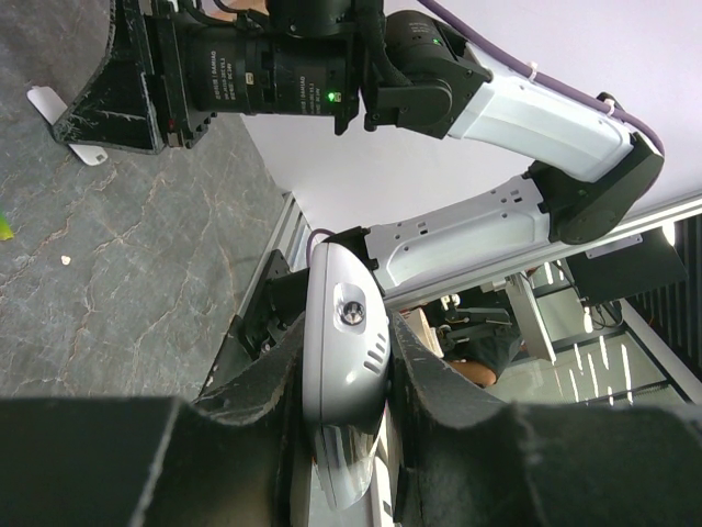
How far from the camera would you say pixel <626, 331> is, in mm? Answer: 4078 mm
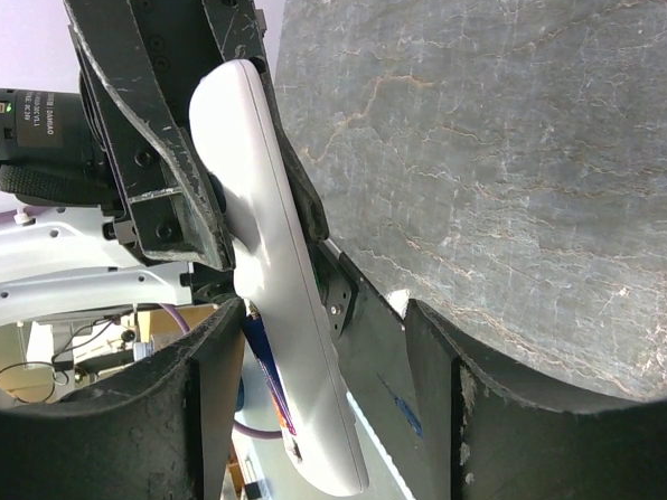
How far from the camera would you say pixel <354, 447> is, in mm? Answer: 137 mm
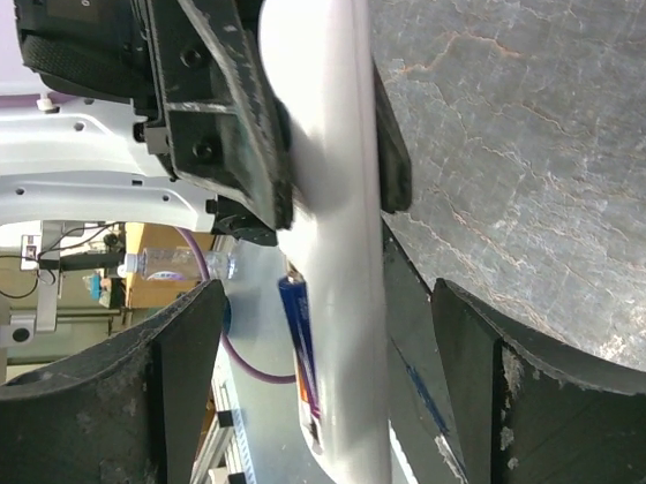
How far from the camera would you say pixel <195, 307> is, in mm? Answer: 121 mm
